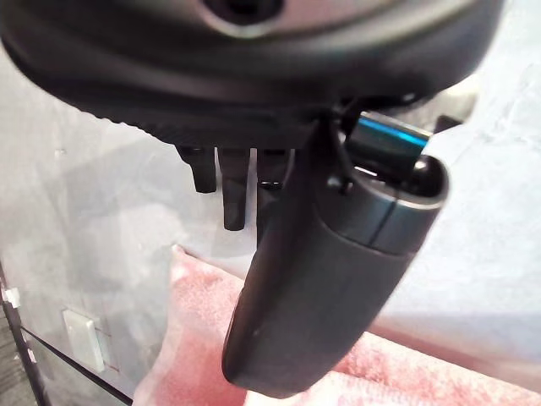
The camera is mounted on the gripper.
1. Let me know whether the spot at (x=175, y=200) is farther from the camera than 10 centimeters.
Yes
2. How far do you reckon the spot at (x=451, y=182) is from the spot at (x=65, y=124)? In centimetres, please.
That's roughly 37 centimeters.
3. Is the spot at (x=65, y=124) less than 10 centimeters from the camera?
No
